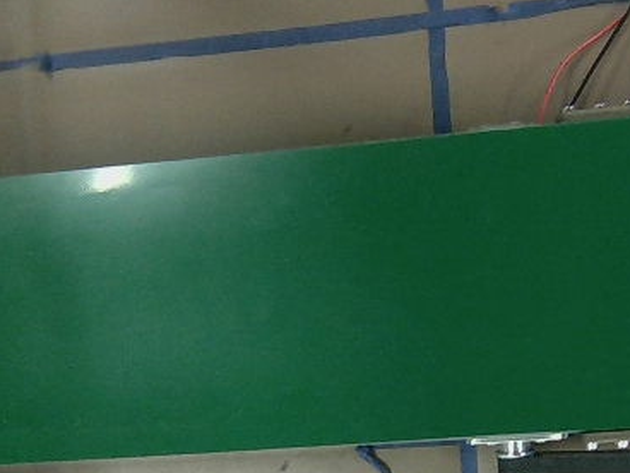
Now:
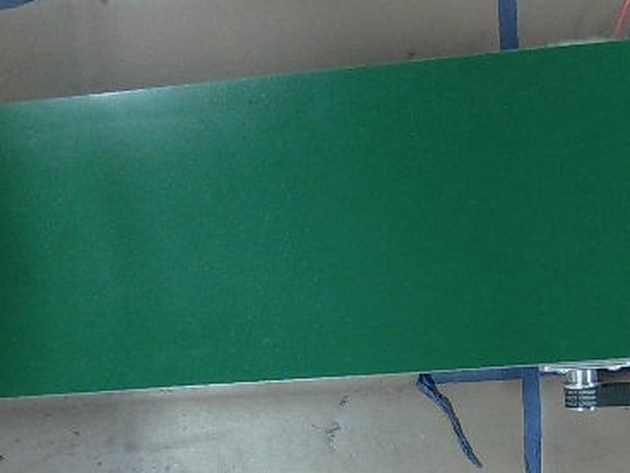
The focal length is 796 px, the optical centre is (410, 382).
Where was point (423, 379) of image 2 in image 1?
[364, 445]
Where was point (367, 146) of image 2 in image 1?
[299, 226]
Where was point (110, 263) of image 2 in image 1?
[49, 337]
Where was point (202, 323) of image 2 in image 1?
[139, 396]
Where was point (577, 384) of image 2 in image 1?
[509, 454]
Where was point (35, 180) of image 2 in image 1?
out of view
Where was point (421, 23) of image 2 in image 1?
[361, 100]
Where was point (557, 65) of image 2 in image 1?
[482, 150]
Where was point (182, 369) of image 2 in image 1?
[119, 441]
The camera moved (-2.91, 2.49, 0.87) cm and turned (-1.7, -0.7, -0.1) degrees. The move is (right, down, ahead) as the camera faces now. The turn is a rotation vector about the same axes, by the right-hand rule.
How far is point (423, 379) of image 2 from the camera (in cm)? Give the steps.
Same point in image 1: (364, 445)
Lens distortion: small
With the camera's turn undone = (364, 445) rotated by (1.7, 0.7, 0.1) degrees = (374, 421)
Disparity in x = 374 − 423 = -49 px
Pixels from centre = 374 − 410 = -36 px
Depth = (focal length × move right − pixels from centre × move ahead) / disparity = (796 × (-2.91) − (-36) × 0.87) / (-49) = (-2316.36 − (-31.32)) / (-49) = -2285.04 / (-49) = 46.6 cm
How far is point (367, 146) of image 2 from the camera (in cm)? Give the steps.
Same point in image 1: (299, 226)
Lens distortion: small
With the camera's turn undone = (299, 226) rotated by (1.7, 0.7, 0.1) degrees = (309, 201)
Disparity in x = 309 − 367 = -58 px
Pixels from centre = 309 − 410 = -101 px
Depth = (focal length × move right − pixels from centre × move ahead) / disparity = (796 × (-2.91) − (-101) × 0.87) / (-58) = (-2316.36 − (-87.87)) / (-58) = -2228.49 / (-58) = 38.4 cm
